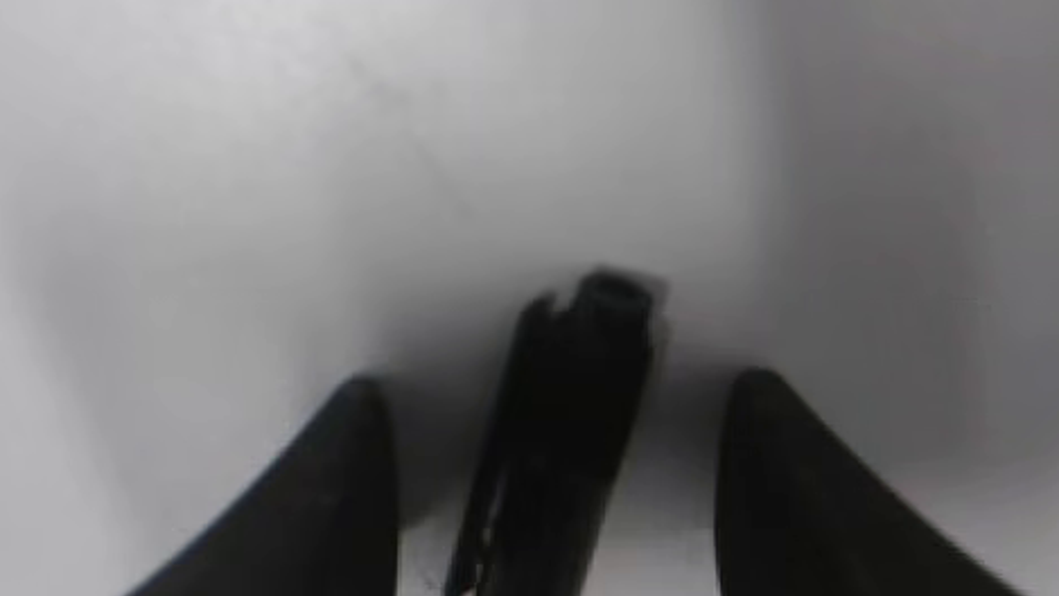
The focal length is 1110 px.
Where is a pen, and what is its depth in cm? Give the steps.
Location: (536, 592)
Endpoints: (462, 525), (589, 566)
Apparent size = √((589 - 462)² + (566 - 525)²) = 133 px
Physical size ≈ 1.4 cm
Distance = focal length × physical size / apparent size = 1110 × 1.4 / 133 = 11.7 cm
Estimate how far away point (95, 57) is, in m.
0.100
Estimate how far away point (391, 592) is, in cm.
11.6
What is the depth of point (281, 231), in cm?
10.8
